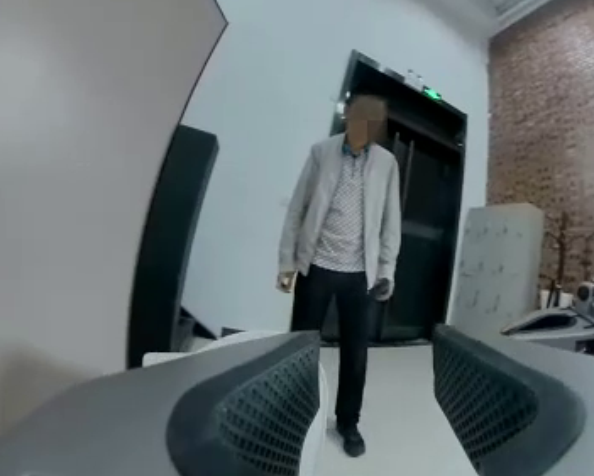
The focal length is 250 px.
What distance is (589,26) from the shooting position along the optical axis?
114.9 cm

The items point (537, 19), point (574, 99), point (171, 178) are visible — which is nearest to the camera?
point (171, 178)

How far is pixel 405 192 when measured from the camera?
284.5 centimetres

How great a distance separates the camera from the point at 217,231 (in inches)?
91.26

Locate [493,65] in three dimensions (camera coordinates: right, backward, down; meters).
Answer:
(3.164, -2.877, -2.970)

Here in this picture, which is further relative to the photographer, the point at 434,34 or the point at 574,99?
the point at 434,34

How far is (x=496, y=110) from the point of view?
280.4 cm

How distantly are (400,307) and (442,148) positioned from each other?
215.0 cm

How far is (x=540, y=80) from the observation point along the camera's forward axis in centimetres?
202.2

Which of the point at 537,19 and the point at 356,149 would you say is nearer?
the point at 356,149

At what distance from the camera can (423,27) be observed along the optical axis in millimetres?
2675

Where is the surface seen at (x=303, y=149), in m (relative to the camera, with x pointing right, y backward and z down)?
(0.040, -2.440, -0.853)

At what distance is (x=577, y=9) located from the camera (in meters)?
1.233

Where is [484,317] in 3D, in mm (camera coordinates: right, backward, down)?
(2021, -2319, 976)

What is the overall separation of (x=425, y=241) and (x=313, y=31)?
2878 mm

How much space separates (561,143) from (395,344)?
3197 millimetres

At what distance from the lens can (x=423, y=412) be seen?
143.4 cm

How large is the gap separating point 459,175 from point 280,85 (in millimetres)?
2496

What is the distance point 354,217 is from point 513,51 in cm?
440.7

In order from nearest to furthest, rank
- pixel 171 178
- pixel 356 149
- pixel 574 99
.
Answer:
pixel 171 178 → pixel 356 149 → pixel 574 99

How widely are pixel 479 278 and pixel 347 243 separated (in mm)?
2348

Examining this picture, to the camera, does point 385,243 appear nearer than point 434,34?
Yes

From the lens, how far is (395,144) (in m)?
2.793
